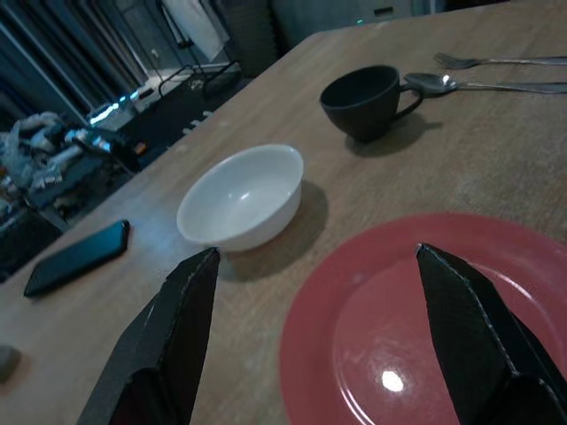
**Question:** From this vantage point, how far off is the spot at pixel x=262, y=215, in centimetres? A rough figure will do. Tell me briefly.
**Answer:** The z-distance from the camera to the spot at pixel x=262, y=215 is 42 cm.

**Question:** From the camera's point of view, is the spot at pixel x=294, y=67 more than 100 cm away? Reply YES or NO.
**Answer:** NO.

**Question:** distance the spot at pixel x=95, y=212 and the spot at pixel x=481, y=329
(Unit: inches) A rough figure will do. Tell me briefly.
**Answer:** The spot at pixel x=95, y=212 and the spot at pixel x=481, y=329 are 27 in apart.

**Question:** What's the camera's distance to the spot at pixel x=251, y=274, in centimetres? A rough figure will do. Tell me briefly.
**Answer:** The z-distance from the camera to the spot at pixel x=251, y=274 is 37 cm.

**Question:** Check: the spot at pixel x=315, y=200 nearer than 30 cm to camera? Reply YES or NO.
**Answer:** NO.

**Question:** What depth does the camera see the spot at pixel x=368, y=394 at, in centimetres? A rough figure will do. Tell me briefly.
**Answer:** The spot at pixel x=368, y=394 lies at roughly 24 cm from the camera.

